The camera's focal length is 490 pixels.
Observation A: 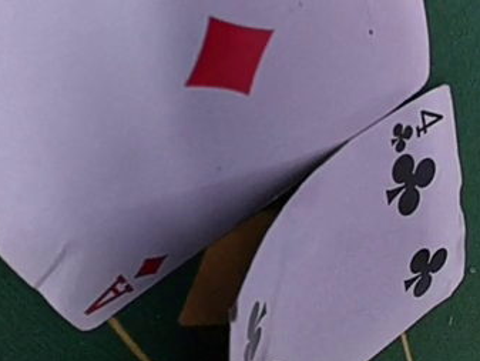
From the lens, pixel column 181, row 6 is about 6.8 cm away.
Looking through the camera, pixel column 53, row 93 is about 6.3 cm away.
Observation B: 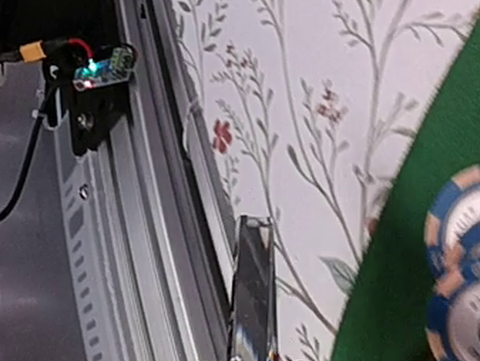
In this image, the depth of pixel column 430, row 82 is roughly 13.8 cm.
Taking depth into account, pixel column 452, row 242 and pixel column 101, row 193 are 22.6 cm apart.
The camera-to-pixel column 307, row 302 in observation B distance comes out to 17.0 cm.
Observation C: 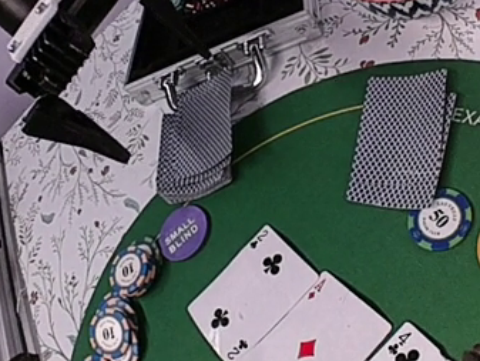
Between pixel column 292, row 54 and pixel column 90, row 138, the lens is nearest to pixel column 90, row 138.
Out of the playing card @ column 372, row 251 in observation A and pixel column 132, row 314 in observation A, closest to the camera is pixel column 132, row 314 in observation A.
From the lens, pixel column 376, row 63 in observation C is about 36.0 cm away.
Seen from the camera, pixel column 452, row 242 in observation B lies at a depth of 12.4 cm.
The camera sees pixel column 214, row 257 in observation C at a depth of 35.4 cm.
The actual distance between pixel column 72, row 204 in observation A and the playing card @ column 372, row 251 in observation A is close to 6.5 cm.
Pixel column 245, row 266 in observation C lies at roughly 33.4 cm from the camera.
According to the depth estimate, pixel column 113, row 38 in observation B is 29.5 cm from the camera.
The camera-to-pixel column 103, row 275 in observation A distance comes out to 7.6 cm.
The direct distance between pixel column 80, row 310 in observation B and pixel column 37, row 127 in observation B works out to 17.1 cm.
